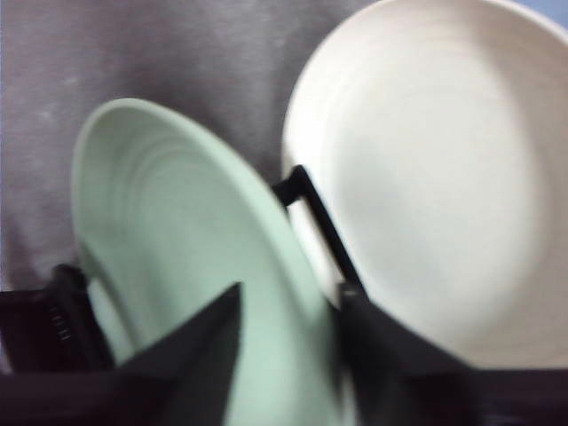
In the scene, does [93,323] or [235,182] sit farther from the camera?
[93,323]

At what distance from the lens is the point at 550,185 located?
6.94 inches

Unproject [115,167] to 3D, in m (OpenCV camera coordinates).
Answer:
(-0.083, -0.022, 0.191)

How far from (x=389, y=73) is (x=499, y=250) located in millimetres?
102

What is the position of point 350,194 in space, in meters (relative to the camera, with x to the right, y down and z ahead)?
(0.037, -0.012, 0.249)

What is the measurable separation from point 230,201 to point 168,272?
3.21 inches

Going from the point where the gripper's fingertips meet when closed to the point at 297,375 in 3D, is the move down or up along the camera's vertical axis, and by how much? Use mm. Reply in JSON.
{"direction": "down", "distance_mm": 30}

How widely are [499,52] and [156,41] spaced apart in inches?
10.14

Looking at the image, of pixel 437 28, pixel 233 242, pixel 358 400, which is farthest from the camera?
pixel 437 28

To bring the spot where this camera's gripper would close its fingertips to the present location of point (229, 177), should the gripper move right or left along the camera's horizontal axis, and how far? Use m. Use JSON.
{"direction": "left", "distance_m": 0.018}

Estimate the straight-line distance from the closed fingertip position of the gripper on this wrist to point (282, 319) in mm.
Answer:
14

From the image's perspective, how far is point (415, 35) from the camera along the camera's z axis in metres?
0.184

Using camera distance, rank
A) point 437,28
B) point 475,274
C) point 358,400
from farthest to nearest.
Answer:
1. point 475,274
2. point 437,28
3. point 358,400

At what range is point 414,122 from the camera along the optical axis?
0.206 meters

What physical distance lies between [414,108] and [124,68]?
228 millimetres

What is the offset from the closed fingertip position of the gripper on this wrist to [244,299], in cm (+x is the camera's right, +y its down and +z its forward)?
(-1.8, 0.7, 2.4)

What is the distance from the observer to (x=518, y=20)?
0.494ft

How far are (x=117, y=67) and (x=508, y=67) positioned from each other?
27.2 centimetres

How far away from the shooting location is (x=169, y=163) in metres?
0.160

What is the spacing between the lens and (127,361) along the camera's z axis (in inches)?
3.26

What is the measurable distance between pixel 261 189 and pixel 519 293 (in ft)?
0.477

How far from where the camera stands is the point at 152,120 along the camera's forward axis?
14.9 cm

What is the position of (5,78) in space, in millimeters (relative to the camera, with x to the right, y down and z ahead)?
(-211, -100, 299)

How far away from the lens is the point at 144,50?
319 millimetres

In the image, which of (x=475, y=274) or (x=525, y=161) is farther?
(x=475, y=274)

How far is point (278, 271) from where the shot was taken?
0.363 feet

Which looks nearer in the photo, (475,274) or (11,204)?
(475,274)
